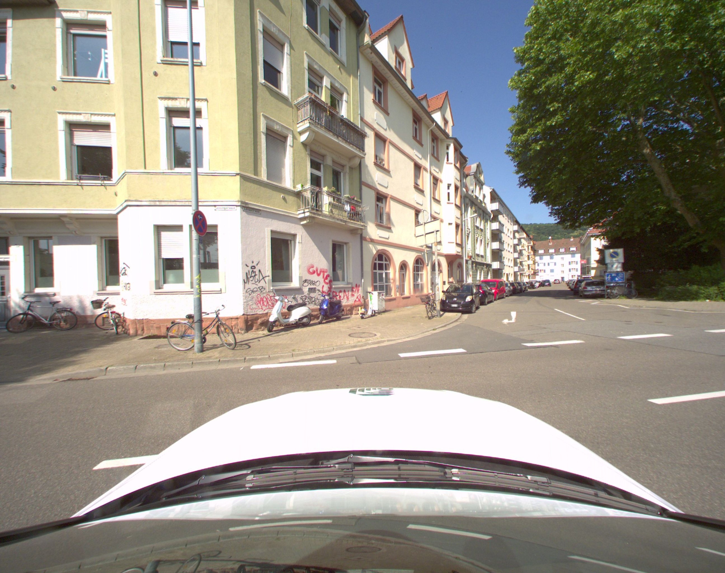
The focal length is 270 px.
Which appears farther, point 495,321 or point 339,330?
point 495,321

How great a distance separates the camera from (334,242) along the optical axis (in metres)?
12.6

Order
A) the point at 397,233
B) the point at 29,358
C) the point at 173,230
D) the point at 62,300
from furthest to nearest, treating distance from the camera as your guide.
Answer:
the point at 397,233 > the point at 62,300 > the point at 173,230 > the point at 29,358

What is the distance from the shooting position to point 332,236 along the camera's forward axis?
1207 centimetres

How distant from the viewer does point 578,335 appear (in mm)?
7468

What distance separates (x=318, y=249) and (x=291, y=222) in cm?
164

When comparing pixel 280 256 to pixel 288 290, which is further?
pixel 280 256

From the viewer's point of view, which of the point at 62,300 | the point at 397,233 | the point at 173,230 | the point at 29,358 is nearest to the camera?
the point at 29,358

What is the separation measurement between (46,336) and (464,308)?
1603 cm

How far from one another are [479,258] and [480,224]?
170 inches

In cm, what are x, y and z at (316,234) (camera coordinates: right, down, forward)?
(-213, -209, 1139)

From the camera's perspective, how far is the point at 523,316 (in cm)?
1173

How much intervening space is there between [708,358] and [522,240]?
232 feet

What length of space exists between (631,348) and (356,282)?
996 cm

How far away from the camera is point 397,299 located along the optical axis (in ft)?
54.3

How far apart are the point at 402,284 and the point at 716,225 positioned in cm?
1823

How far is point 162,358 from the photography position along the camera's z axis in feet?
19.9

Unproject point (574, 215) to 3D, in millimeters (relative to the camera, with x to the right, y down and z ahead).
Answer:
(20502, -6802, 26889)

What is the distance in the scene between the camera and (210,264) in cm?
1363

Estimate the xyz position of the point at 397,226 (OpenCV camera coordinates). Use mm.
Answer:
(1875, -3562, 16859)

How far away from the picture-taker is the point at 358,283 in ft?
44.7

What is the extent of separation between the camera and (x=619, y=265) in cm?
1944

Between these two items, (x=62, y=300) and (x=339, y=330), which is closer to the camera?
(x=339, y=330)
